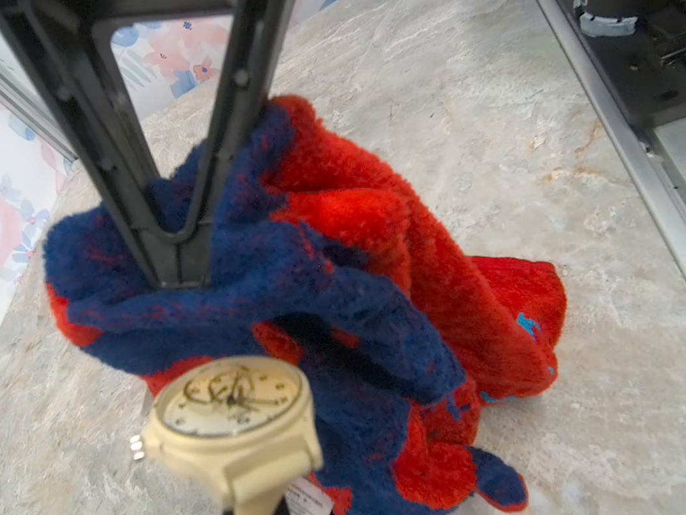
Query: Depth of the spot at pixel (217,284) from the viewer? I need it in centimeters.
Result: 9.0 cm
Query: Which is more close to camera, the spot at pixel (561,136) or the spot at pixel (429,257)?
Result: The spot at pixel (429,257)
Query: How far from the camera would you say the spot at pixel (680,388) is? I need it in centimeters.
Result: 22.3 cm
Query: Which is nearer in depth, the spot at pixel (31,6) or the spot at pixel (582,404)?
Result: The spot at pixel (31,6)
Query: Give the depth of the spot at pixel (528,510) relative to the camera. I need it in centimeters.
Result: 21.9 cm
